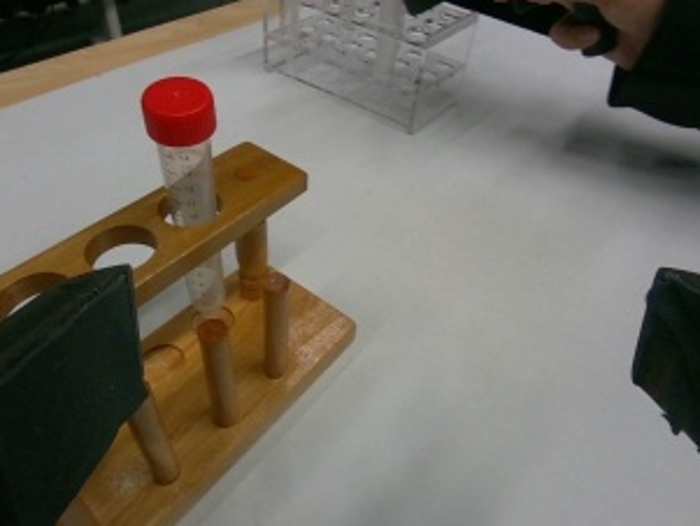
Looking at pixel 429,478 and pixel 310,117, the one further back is pixel 310,117.
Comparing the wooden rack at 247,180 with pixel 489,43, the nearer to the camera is the wooden rack at 247,180.
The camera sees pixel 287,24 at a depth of 413mm.
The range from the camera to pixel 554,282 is 294mm.
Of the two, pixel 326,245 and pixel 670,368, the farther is pixel 326,245.
